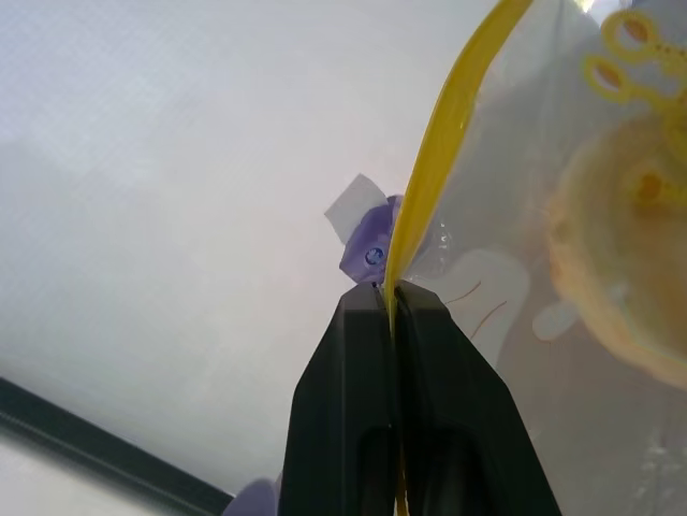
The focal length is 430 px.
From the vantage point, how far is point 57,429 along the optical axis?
0.572m

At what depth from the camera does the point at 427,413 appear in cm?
6.1

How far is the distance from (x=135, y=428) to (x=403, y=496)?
0.711m

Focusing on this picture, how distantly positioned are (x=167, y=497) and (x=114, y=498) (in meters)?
0.074

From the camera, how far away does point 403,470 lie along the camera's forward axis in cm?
6.8

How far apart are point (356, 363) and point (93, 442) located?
0.682m

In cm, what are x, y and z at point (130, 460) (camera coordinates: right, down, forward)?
(-32.2, 29.6, 63.3)

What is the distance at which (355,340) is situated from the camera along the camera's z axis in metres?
0.072

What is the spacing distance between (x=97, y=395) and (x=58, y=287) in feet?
0.550

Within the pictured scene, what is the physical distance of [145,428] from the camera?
0.661m

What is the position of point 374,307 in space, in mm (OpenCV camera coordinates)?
(5, 9, 82)

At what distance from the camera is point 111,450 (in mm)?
613

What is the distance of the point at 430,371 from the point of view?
0.066m

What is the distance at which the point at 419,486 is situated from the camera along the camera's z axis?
0.067 meters

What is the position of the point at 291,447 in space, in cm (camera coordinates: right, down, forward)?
(-0.8, 2.8, 6.4)

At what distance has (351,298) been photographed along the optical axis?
0.283 ft

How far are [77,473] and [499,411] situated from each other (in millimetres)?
695
